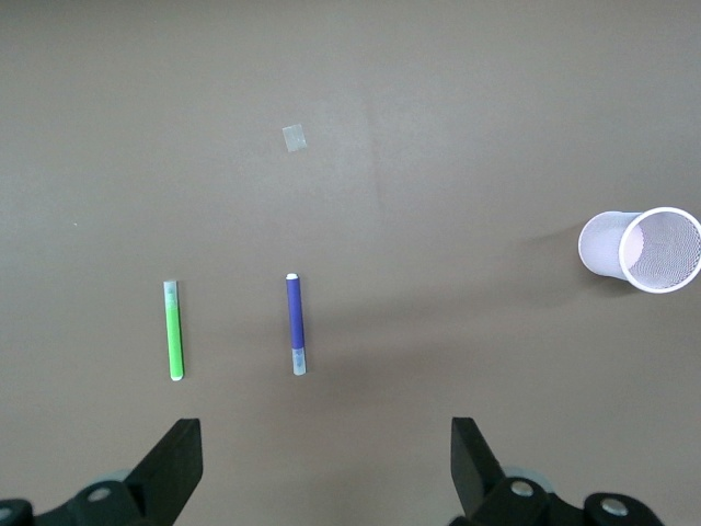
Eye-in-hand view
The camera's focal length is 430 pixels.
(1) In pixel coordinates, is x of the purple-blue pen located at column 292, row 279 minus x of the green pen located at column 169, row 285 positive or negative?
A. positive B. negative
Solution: A. positive
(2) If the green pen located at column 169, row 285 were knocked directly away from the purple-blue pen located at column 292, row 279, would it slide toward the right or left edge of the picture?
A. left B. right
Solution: A. left
